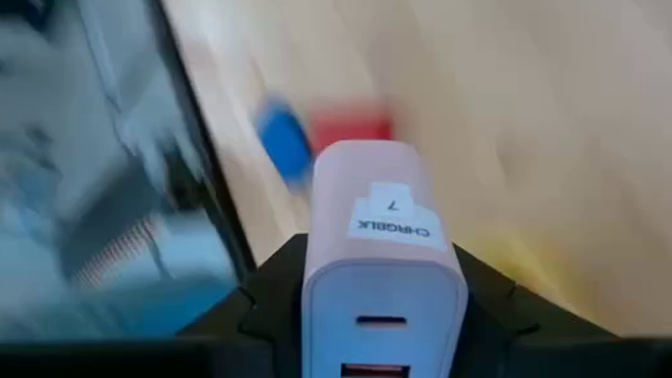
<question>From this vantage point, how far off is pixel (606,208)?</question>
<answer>Estimated at 8.4 inches.</answer>
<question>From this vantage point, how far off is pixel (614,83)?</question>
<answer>Estimated at 8.2 inches.</answer>
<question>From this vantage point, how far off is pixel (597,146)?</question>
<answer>Estimated at 8.5 inches.</answer>
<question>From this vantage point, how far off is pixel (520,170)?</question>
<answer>Estimated at 9.4 inches.</answer>
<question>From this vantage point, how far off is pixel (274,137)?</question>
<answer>Estimated at 13.4 inches.</answer>
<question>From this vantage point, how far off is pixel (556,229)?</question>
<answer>Estimated at 9.0 inches.</answer>
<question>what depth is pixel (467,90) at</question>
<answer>The depth is 10.1 inches.</answer>
